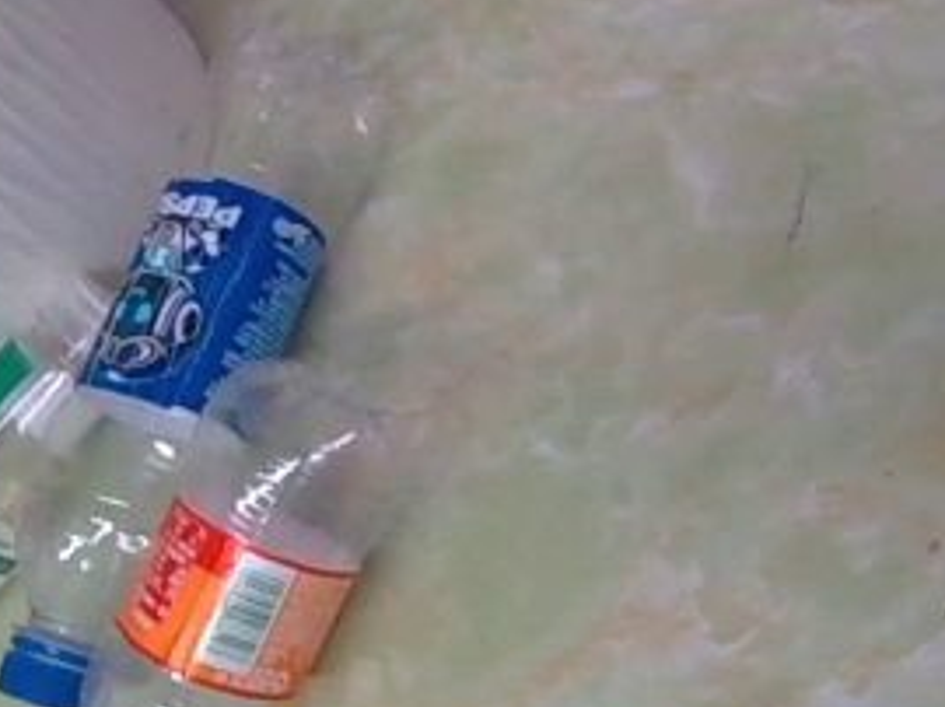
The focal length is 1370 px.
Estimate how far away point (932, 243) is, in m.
0.39
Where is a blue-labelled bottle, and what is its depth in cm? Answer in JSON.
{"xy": [236, 246], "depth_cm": 44.1}
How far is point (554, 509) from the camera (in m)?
0.41
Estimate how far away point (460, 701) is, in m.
0.39
